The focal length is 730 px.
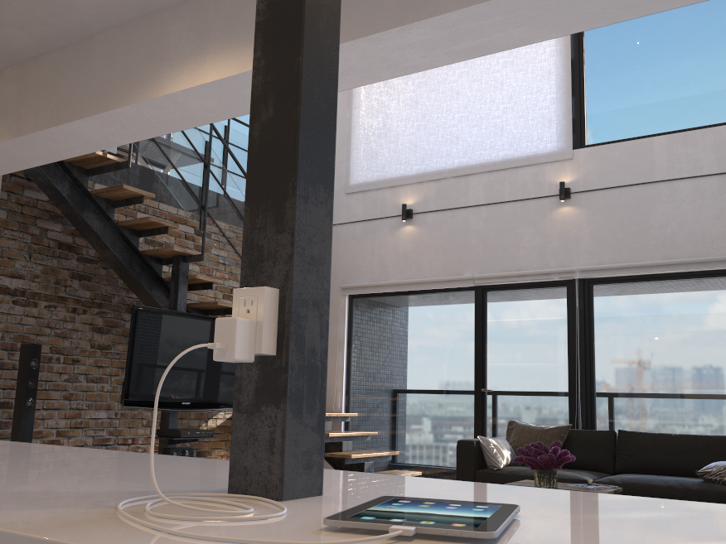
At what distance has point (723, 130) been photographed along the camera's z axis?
6.33 meters

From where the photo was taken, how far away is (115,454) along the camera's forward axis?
1749 millimetres

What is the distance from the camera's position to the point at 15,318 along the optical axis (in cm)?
565

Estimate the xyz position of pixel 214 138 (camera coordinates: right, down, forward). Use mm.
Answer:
(-1567, -1405, 7767)

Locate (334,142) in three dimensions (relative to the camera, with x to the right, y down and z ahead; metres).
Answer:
(-0.05, -0.21, 1.17)

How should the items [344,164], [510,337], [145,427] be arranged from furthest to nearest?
[344,164], [510,337], [145,427]

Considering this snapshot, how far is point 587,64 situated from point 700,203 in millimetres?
1820

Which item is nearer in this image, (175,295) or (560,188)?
(175,295)

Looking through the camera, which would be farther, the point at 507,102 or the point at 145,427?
the point at 507,102

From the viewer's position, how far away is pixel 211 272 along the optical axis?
7.45m

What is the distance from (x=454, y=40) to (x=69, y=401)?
4609 mm

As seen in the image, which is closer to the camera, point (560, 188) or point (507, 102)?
point (560, 188)

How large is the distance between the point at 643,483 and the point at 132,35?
432 cm

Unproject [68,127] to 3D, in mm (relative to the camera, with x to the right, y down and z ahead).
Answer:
(-1540, -753, 3859)

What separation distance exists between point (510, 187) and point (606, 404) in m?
2.28

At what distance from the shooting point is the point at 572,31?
2723 millimetres

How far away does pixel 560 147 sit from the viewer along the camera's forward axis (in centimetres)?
710

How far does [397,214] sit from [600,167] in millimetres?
2201

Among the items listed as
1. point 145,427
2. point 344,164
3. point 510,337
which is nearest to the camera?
point 145,427

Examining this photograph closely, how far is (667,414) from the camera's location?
6267mm

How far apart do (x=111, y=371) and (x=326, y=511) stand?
230 inches

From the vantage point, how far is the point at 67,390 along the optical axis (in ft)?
19.6

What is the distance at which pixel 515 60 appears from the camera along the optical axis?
296 inches
